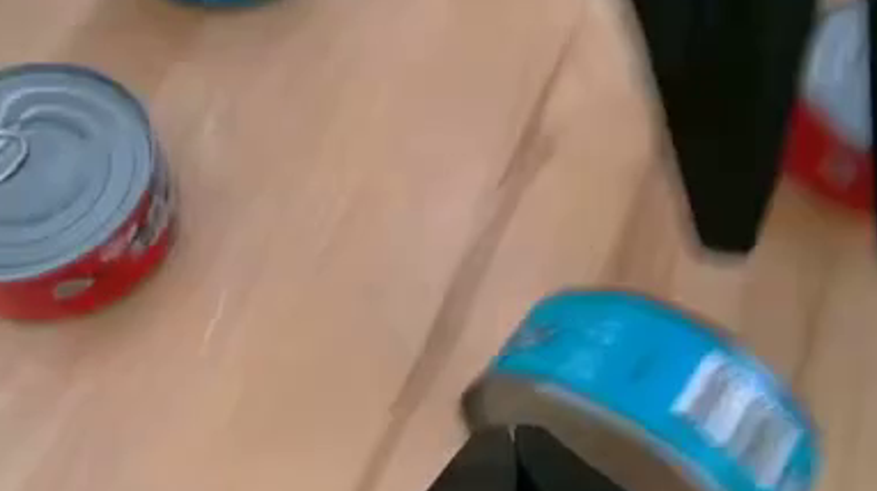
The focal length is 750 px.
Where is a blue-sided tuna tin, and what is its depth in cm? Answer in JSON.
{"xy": [616, 372], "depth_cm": 15.5}
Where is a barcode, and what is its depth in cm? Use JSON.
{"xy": [724, 404], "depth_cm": 15.3}
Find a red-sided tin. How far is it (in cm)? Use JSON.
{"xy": [28, 200], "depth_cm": 23.3}
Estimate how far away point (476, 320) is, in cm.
25.3
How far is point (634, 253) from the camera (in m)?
0.266
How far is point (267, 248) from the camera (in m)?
0.263
